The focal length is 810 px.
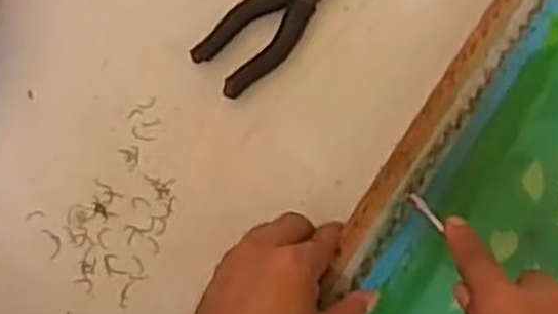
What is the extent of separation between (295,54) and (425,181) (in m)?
0.13

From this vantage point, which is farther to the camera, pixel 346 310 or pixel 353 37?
pixel 353 37

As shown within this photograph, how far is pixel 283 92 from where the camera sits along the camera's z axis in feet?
1.97

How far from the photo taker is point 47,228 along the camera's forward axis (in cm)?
57.3

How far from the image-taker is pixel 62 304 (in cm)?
56.8

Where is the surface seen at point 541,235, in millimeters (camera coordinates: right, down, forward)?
(183, 55, 598)

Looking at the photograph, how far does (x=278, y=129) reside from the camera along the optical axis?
597mm

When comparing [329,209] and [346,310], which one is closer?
[346,310]

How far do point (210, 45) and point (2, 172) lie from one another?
0.584 feet

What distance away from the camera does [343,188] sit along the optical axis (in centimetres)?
59.7

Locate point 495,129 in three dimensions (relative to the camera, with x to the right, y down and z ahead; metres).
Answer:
(0.155, -0.020, 0.605)

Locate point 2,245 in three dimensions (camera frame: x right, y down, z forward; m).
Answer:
(-0.197, 0.064, 0.568)

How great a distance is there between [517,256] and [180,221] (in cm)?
23.9

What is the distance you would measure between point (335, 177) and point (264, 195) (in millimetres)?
54

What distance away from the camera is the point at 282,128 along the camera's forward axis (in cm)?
59.7

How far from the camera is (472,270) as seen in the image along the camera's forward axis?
19.54 inches

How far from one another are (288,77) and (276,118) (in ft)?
0.10

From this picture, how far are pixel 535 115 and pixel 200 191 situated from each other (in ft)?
0.81

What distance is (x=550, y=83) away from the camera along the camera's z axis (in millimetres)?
612

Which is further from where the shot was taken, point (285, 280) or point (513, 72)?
point (513, 72)

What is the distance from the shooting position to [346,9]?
611mm
